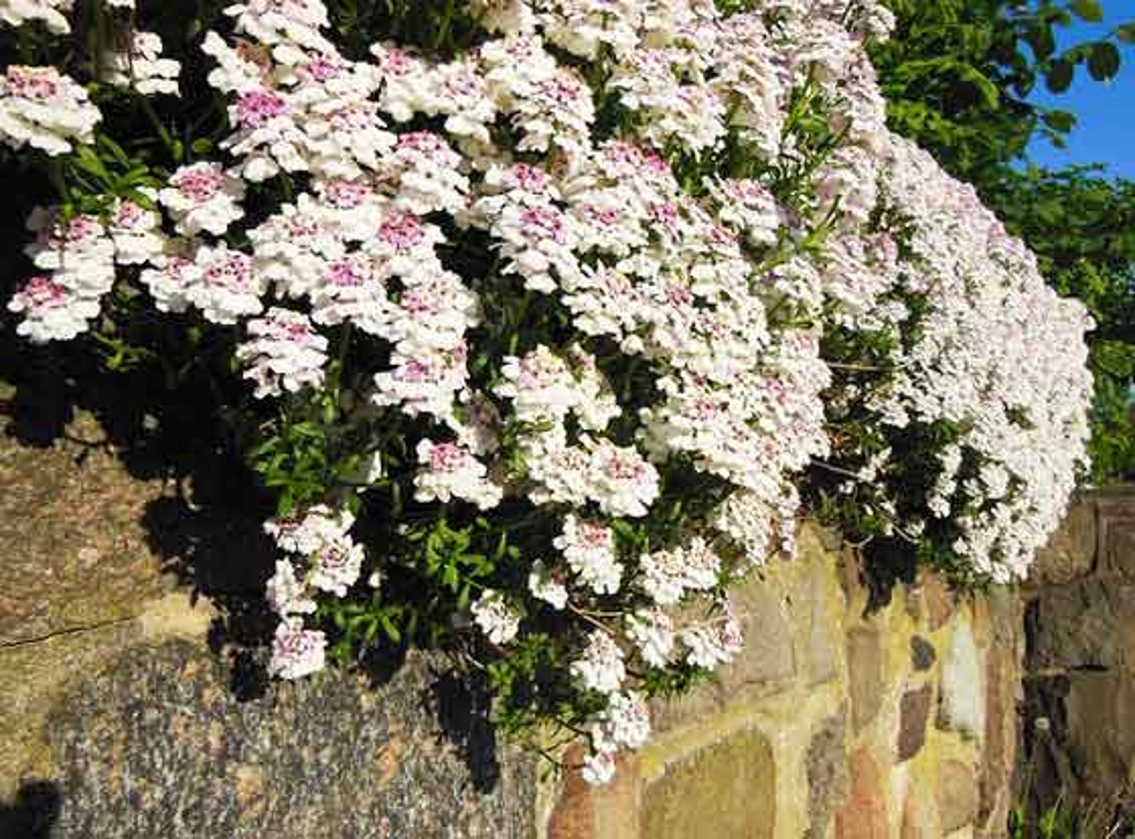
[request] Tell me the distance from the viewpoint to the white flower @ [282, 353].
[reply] 86.0 cm
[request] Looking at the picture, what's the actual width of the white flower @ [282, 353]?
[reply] 4.8 cm
